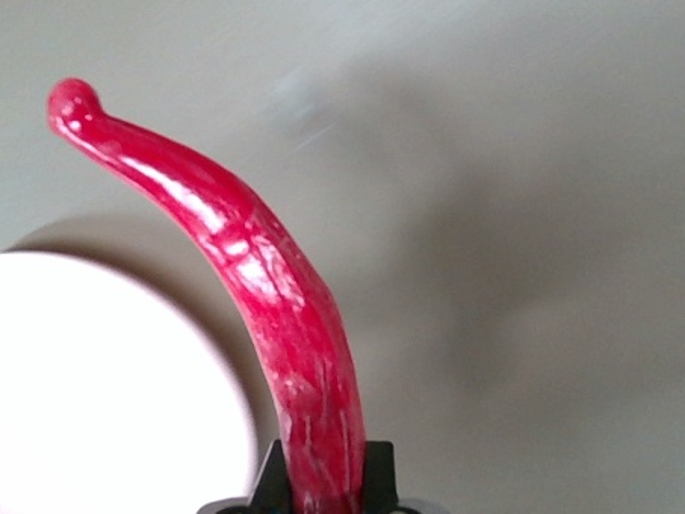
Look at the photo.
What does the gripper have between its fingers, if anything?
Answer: A red chili pepper
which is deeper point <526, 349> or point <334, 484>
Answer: point <526, 349>
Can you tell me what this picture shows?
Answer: A black gripper holds a shiny, curved red chili pepper above a plain grey surface, with part of a round white object at the left.
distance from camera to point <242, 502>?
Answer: 13.1 cm
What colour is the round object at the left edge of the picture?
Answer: White
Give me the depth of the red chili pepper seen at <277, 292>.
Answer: 12.4 cm
